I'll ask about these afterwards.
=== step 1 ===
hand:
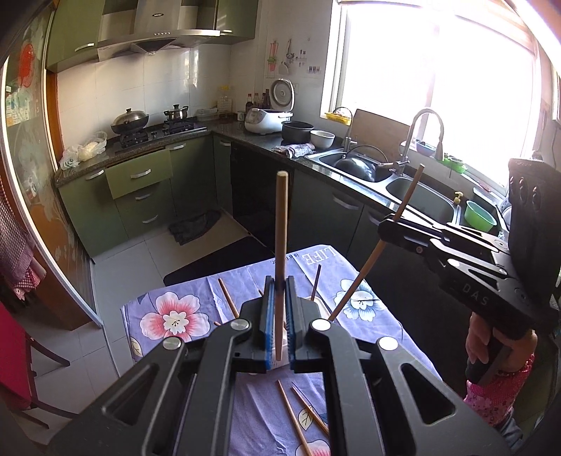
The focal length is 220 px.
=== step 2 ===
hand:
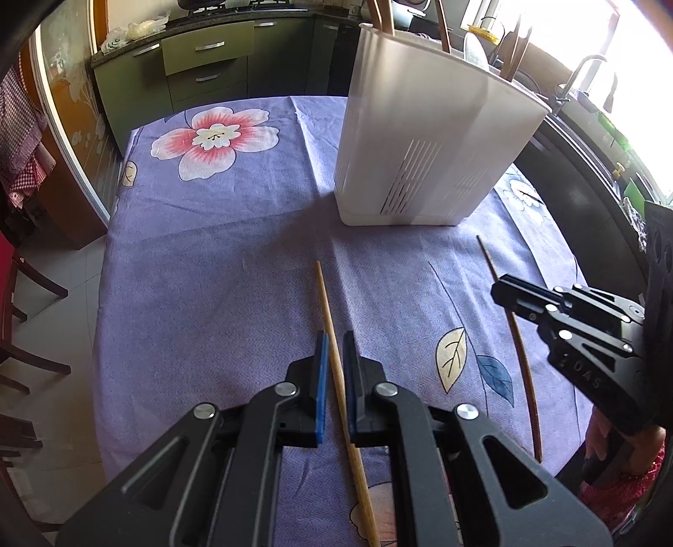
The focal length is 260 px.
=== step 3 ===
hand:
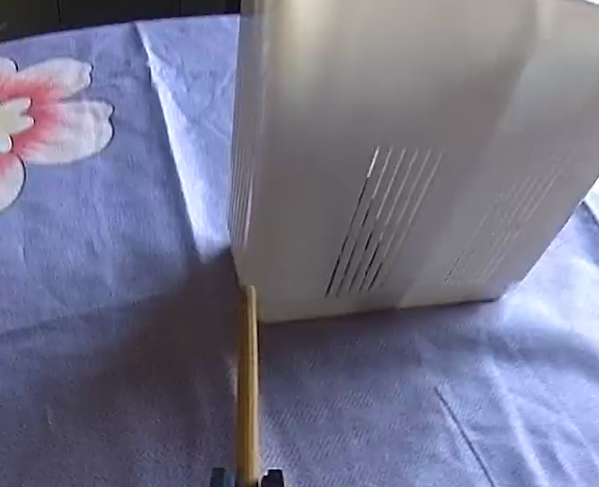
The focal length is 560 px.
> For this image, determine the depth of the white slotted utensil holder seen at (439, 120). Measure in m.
0.157 metres
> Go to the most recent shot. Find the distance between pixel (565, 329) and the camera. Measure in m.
0.257 metres
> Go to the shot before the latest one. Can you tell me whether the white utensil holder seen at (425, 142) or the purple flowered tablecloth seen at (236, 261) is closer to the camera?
the white utensil holder
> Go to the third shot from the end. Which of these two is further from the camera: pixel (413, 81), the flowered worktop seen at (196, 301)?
pixel (413, 81)
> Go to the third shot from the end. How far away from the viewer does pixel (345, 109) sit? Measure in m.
1.321 metres
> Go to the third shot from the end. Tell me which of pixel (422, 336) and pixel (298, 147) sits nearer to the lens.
pixel (422, 336)
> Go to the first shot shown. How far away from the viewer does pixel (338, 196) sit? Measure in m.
0.901 metres
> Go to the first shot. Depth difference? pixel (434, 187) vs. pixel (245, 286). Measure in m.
0.438 metres
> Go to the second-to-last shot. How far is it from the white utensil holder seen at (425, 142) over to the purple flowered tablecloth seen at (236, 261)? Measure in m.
0.159 metres
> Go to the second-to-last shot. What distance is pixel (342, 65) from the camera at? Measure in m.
1.004 metres
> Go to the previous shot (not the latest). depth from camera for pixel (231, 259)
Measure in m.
0.189 metres
